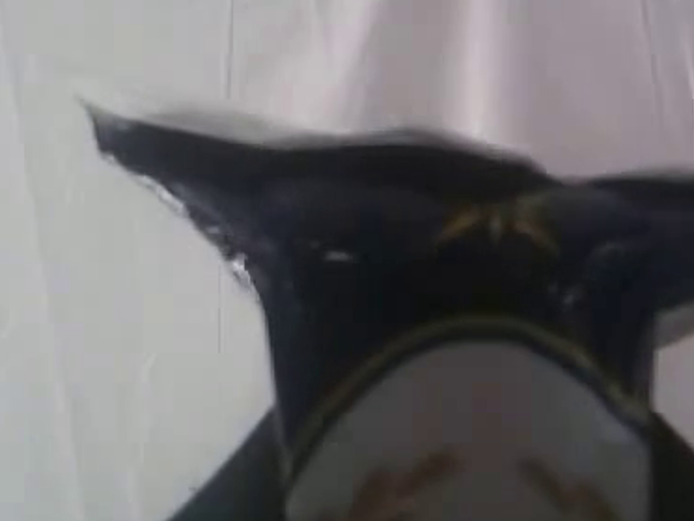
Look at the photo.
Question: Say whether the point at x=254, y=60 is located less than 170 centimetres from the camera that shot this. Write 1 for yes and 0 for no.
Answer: 1

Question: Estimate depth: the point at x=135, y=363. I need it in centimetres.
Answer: Depth: 70.9 centimetres.

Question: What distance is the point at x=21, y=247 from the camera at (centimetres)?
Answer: It's about 72.9 centimetres away.

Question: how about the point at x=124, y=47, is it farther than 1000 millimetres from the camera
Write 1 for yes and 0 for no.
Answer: 0

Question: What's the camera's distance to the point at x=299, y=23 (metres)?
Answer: Depth: 0.665 metres.

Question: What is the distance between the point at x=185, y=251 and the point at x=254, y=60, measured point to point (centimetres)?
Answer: Close to 14.9 centimetres.

